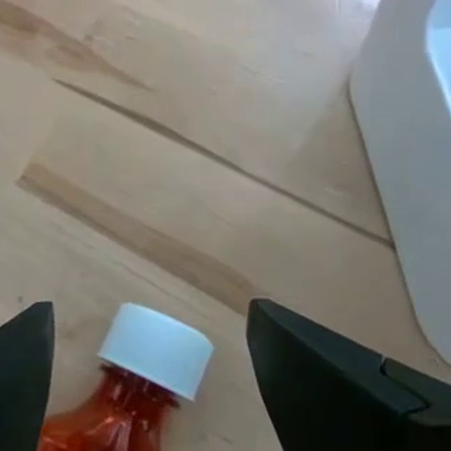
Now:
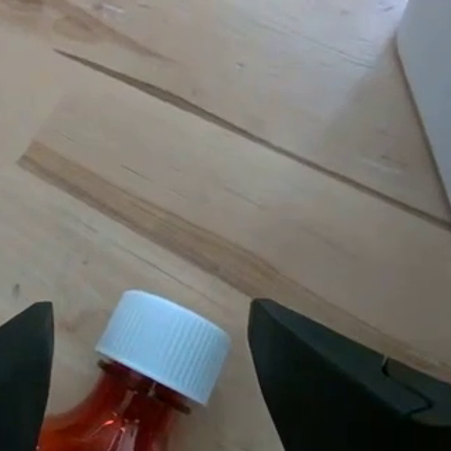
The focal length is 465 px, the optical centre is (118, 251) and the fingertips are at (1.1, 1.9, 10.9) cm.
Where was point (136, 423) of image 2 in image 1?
[134, 417]
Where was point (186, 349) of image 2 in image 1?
[176, 353]
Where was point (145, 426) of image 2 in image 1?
[142, 419]
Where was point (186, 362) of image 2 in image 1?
[176, 364]
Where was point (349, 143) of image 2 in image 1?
[310, 172]
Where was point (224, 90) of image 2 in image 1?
[205, 121]
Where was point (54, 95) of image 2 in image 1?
[49, 120]
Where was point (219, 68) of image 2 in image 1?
[200, 102]
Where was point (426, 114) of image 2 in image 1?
[372, 150]
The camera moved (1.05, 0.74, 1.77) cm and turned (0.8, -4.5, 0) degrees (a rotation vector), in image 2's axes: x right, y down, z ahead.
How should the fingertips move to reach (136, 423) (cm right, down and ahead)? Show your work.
In image 1: (134, 417)
Lens distortion: small
Without the rotation = (134, 417) rotated by (-0.8, 4.5, 0) degrees = (171, 425)
Shift in x = 171 - 136 = 35 px
Pixels from centre = 171 - 118 = 53 px
Depth = (focal length · move right - pixels from centre · move ahead) / shift = (465 · 1.05 - 53 · 1.77) / 35 = (488.25 - 93.81) / 35 = 394.44 / 35 = 11.3 cm
Right of the camera = (x - centre x) · depth / focal length = (136 - 118) · 11.3 / 465 = 0.4 cm
Down from the camera = (y - centre y) · depth / focal length = (423 - 251) · 11.3 / 465 = 4.2 cm
Offset = (right, down, depth) - fingertips = (0.4, 4.2, 11.3) - (1.1, 1.9, 10.9) = (-0.7, 2.3, 0.4) cm
Between the fingers? no
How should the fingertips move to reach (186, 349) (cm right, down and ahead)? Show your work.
In image 1: (176, 353)
Lens distortion: small
Without the rotation = (176, 353) rotated by (-0.8, 4.5, 0) degrees = (214, 361)
Shift in x = 214 - 186 = 28 px
Pixels from centre = 214 - 118 = 96 px
Depth = (focal length · move right - pixels from centre · move ahead) / shift = (465 · 1.05 - 96 · 1.77) / 28 = (488.25 - 169.92) / 28 = 318.33 / 28 = 11.4 cm
Right of the camera = (x - centre x) · depth / focal length = (186 - 118) · 11.4 / 465 = 1.7 cm
Down from the camera = (y - centre y) · depth / focal length = (349 - 251) · 11.4 / 465 = 2.4 cm
Offset = (right, down, depth) - fingertips = (1.7, 2.4, 11.4) - (1.1, 1.9, 10.9) = (0.6, 0.5, 0.5) cm
Between the fingers? yes
